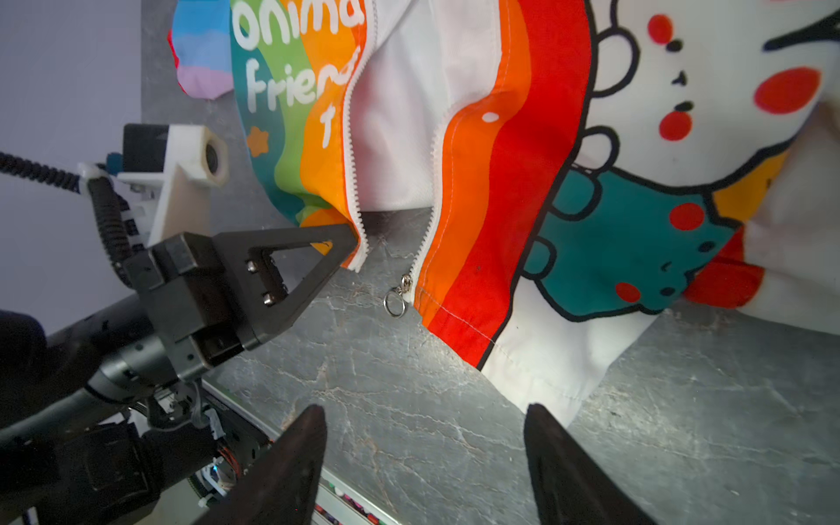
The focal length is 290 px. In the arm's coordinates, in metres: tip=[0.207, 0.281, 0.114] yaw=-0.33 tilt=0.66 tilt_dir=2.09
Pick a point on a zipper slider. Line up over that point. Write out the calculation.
Zipper slider: pixel (404, 288)
Where the gripper would land: (497, 339)
Offset right in the image ≈ -0.073 m
Offset up in the image ≈ 0.019 m
Image right, in the arm's axes = (cos(yaw), sin(yaw)) = (cos(-0.33), sin(-0.33)) = (0.946, -0.324)
Image up, in the arm's axes = (-sin(yaw), cos(yaw)) = (0.324, 0.946)
Move = offset right * image right + offset up * image up = -0.073 * (0.946, -0.324) + 0.019 * (0.324, 0.946) = (-0.063, 0.042) m
Goal = tip + move = (0.207, 0.281) + (-0.063, 0.042) = (0.144, 0.323) m
Length of the move = sqrt((-0.063)^2 + 0.042^2) = 0.076 m
Lined up before moving (within 0.02 m)? 0.076 >= 0.02, so no
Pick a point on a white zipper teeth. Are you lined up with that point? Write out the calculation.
White zipper teeth: pixel (351, 183)
Where the gripper would land: (497, 339)
Offset right in the image ≈ -0.093 m
Offset up in the image ≈ 0.089 m
Image right, in the arm's axes = (cos(yaw), sin(yaw)) = (cos(-0.33), sin(-0.33)) = (0.946, -0.324)
Image up, in the arm's axes = (-sin(yaw), cos(yaw)) = (0.324, 0.946)
Move = offset right * image right + offset up * image up = -0.093 * (0.946, -0.324) + 0.089 * (0.324, 0.946) = (-0.059, 0.114) m
Goal = tip + move = (0.207, 0.281) + (-0.059, 0.114) = (0.148, 0.395) m
Length of the move = sqrt((-0.059)^2 + 0.114^2) = 0.128 m
Lined up (within 0.02 m)? 0.128 >= 0.02, so no
